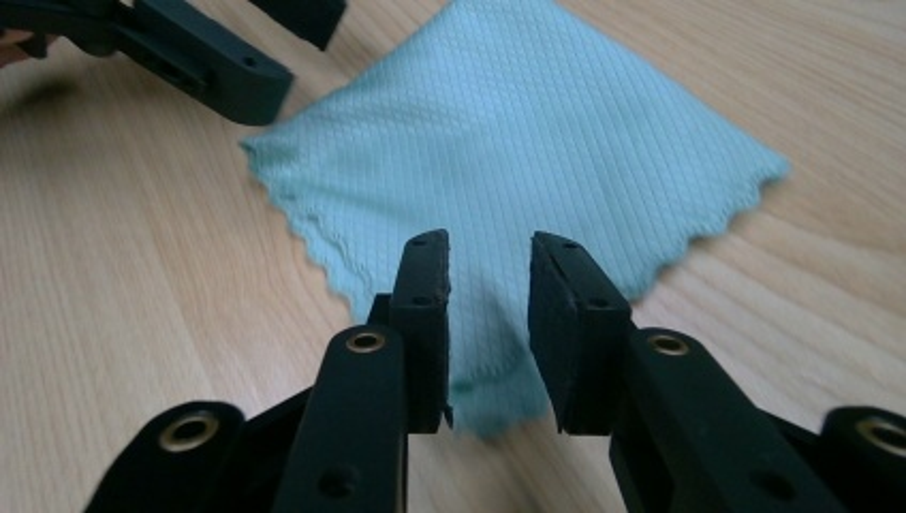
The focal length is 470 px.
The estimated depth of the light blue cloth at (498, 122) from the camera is 164mm.
